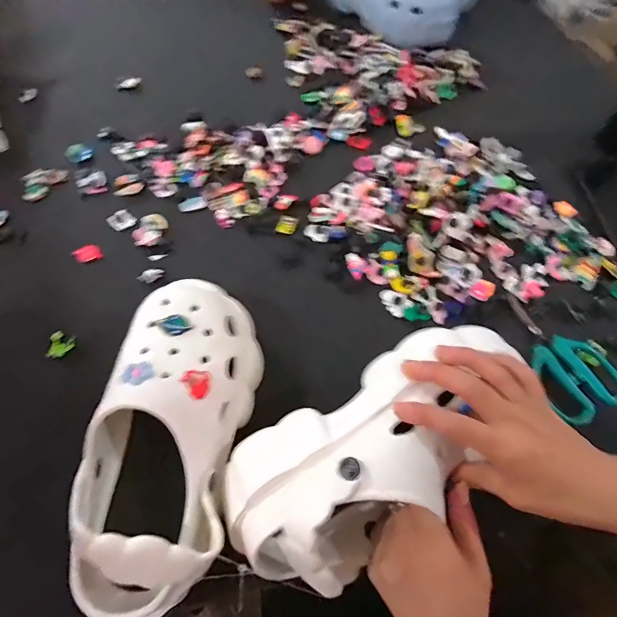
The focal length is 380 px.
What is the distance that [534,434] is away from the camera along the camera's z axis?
260mm

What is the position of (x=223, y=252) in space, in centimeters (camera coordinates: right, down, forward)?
(-10.4, -6.8, 46.6)

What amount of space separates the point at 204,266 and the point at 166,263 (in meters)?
0.04

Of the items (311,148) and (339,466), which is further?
(311,148)

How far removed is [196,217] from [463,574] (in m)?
0.45

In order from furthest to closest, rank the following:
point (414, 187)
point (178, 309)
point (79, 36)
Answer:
point (79, 36)
point (414, 187)
point (178, 309)

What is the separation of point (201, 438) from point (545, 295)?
0.41 metres

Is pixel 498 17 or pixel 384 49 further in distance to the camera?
pixel 498 17

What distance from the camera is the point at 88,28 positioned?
25.43 inches

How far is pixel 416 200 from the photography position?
1.597ft

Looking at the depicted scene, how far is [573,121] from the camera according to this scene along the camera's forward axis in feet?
2.42

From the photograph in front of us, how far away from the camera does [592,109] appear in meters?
0.71

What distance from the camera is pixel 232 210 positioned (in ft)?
1.61

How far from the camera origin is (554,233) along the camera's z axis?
1.608ft

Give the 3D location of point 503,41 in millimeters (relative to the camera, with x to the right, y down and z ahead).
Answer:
(396, -542, 775)

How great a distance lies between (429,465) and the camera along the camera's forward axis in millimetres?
267

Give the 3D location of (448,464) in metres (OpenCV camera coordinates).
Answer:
(0.103, 0.115, 0.281)

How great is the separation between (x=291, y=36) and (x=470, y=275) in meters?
0.54

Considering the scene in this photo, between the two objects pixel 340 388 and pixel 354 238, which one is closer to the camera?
pixel 340 388

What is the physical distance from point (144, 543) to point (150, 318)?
0.17 m

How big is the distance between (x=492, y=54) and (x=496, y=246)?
0.56 m

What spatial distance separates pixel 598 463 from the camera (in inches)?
10.06

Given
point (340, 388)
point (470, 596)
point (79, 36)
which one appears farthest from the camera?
point (79, 36)
